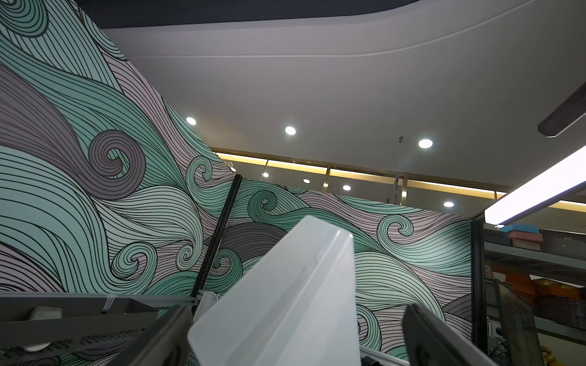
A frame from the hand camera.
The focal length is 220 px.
**Find the distance between the point at (x=424, y=293) and the camera. (Unit: mm) Just the number.**
787

**Say how far the point at (x=531, y=318) is from the point at (x=517, y=212). (Unit: mm) Just the number.**
441

**Along the viewing direction, how far away is the point at (x=126, y=81) in mm? Just the number.**
582

**Estimate the distance from the camera to the point at (x=122, y=247). (Unit: mm) Just the number.**
639

**Is the separation between the point at (x=52, y=98) and the camera under 200 millimeters?**
no

**Please compute the straight-line distance between the point at (x=52, y=98) and the point at (x=122, y=247). (Unit: mm) Just the number.**
377

